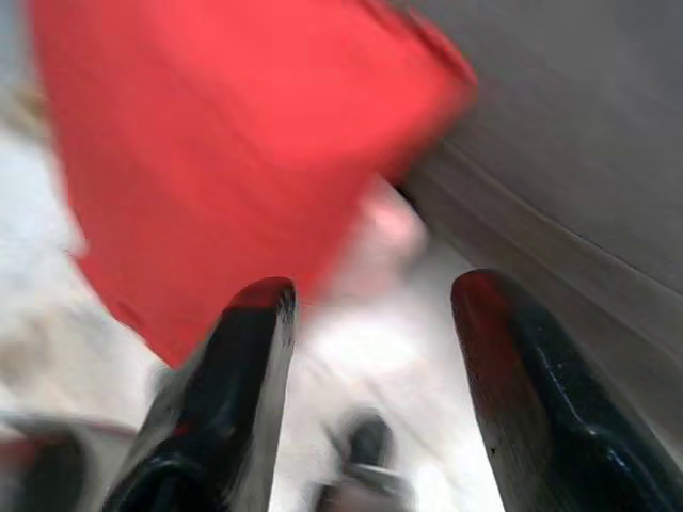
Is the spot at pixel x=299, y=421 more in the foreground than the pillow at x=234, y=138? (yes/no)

no

